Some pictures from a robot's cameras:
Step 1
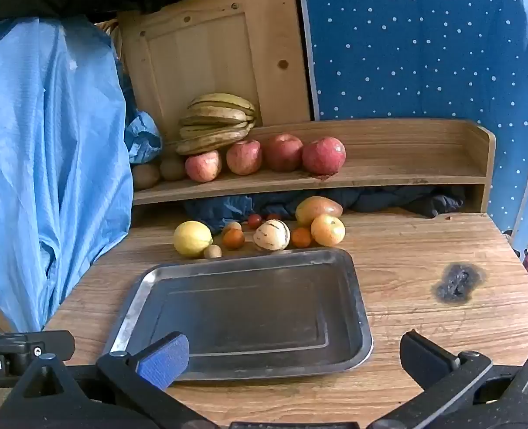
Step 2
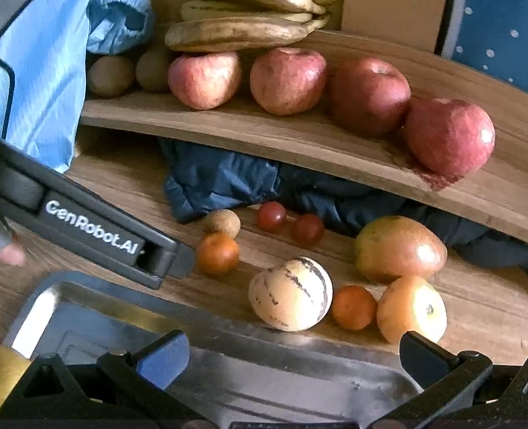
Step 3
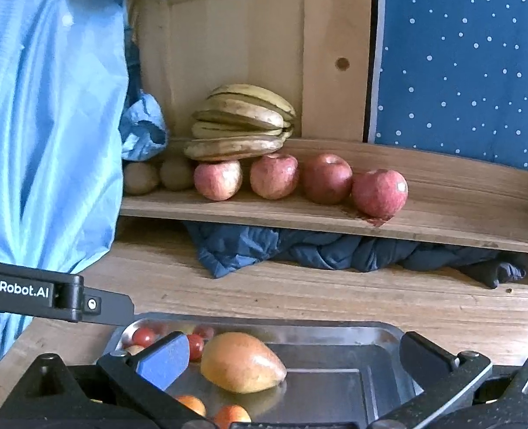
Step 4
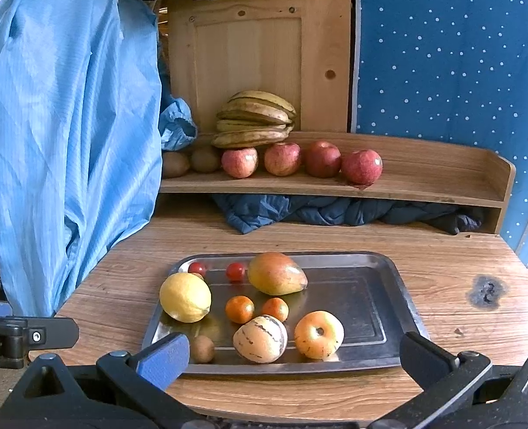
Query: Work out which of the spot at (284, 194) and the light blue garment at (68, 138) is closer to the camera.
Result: The light blue garment at (68, 138)
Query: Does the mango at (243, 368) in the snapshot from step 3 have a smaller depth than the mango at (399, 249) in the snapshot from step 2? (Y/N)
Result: N
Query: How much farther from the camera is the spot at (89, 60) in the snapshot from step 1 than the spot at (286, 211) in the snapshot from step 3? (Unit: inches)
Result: 4.1 inches
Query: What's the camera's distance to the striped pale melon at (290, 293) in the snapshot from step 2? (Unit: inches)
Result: 7.1 inches
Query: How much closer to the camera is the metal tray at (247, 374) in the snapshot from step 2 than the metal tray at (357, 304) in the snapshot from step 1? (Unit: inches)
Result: 6.0 inches
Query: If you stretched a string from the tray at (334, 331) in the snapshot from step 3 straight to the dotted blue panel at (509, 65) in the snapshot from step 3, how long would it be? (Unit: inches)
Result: 16.5 inches
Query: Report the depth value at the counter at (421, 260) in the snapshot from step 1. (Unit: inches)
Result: 15.6 inches
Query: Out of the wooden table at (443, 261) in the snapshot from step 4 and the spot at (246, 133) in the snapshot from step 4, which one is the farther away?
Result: The spot at (246, 133) in the snapshot from step 4
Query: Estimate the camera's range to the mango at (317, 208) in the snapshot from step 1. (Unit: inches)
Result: 19.0 inches
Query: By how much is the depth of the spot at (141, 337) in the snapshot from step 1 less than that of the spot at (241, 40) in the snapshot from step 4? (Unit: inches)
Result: 7.5 inches
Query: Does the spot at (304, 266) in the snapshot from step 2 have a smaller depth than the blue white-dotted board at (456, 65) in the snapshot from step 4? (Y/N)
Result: Y
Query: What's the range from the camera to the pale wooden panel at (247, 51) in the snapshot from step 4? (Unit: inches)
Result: 22.2 inches
